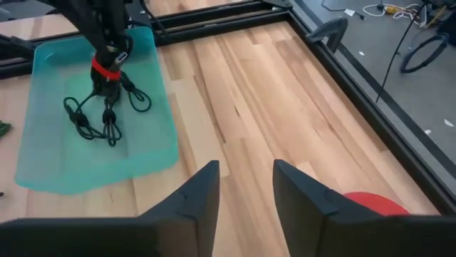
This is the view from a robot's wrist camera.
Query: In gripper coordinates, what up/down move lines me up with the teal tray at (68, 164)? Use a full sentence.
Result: In the gripper frame, the vertical correction needed to align with the teal tray at (68, 164) is 4.3 inches down.
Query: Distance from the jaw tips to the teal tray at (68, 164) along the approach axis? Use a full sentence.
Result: The approach depth from the fingertips to the teal tray at (68, 164) is about 7.9 inches.
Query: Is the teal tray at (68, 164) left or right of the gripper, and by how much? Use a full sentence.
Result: The left-right offset of the teal tray at (68, 164) with respect to the end effector is 9.5 inches to the left.
